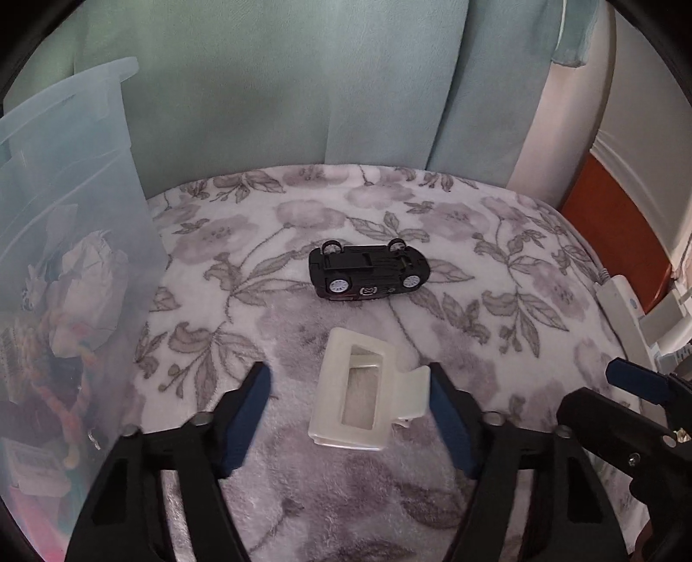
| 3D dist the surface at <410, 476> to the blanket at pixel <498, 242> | 0.198 meters |
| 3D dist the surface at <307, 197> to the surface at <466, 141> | 0.174 meters |
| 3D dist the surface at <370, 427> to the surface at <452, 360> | 0.059 meters |
